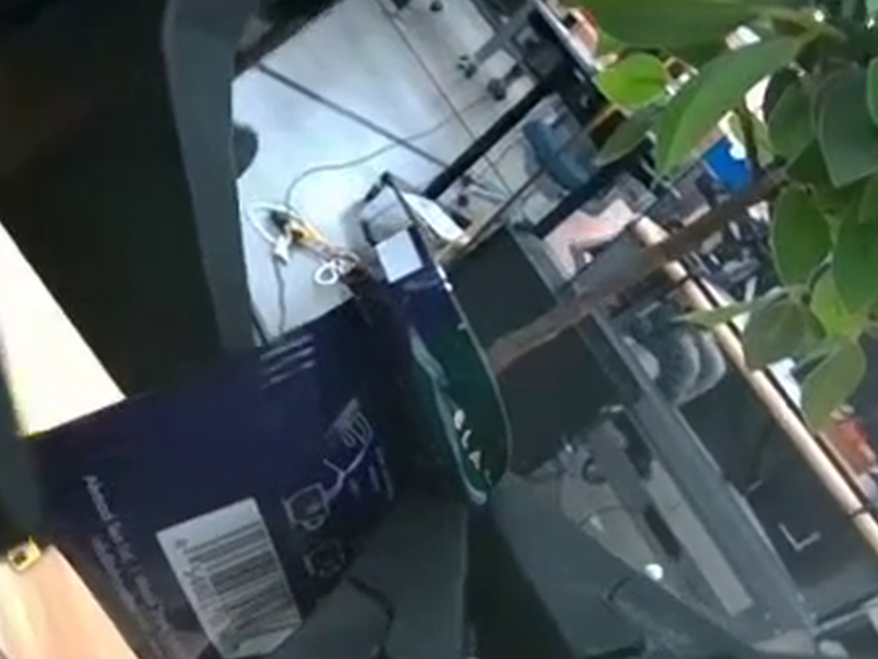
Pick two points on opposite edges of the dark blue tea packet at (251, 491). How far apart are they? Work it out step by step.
Real size ≈ 5.3 cm
Edges: (88, 582), (483, 362)
Size in the image = √((483 - 88)² + (582 - 362)²) = 452 px
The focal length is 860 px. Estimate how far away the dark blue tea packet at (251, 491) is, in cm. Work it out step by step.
Depth = focal length · real size / size in the image = 860 · 5.3 / 452 = 10.1 cm
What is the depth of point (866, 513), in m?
2.762
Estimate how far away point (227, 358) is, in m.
0.101
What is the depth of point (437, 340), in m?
0.097
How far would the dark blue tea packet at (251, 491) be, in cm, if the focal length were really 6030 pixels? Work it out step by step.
Depth = focal length · real size / size in the image = 6030 · 5.3 / 452 = 70.7 cm
